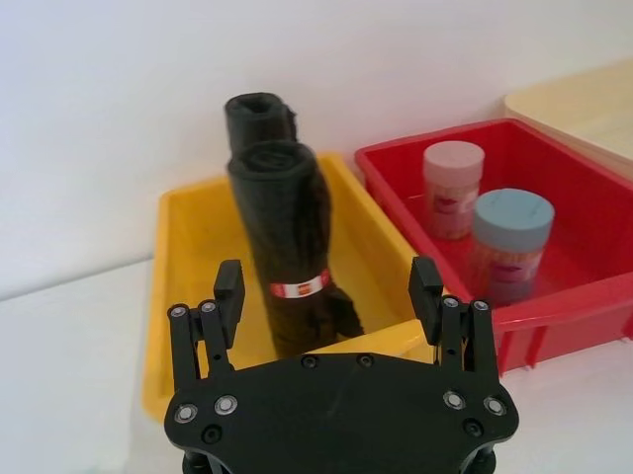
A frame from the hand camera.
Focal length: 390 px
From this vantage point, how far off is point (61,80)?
About 30.2 cm.

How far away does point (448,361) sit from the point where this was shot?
About 12.9 cm.

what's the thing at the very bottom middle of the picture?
it's a black robotic gripper with two fingers pointing up into the view.

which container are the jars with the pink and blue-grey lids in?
the red bin

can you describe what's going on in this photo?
a black two-fingered gripper is reaching toward a yellow bin holding two dark rolls that look like plastic bags. beside it is a red bin with two small jars, one with a pink lid and one with a blue-grey lid. everything sits on a white surface against a pale wall, with a bit of light wood at the right edge.

